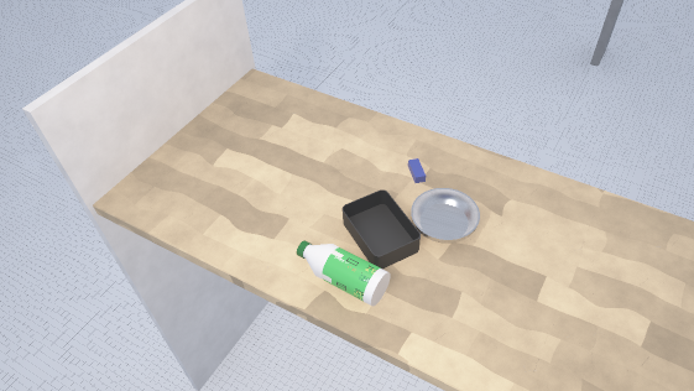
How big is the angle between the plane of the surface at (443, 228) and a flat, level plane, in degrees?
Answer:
0
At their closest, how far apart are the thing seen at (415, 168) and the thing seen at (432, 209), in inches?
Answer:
2.1
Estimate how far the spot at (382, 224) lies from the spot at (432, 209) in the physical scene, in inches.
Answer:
4.0
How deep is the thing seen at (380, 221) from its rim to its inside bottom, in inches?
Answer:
1.5
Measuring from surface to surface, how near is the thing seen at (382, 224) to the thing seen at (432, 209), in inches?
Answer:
0.3
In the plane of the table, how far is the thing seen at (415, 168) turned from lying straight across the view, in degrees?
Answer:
78
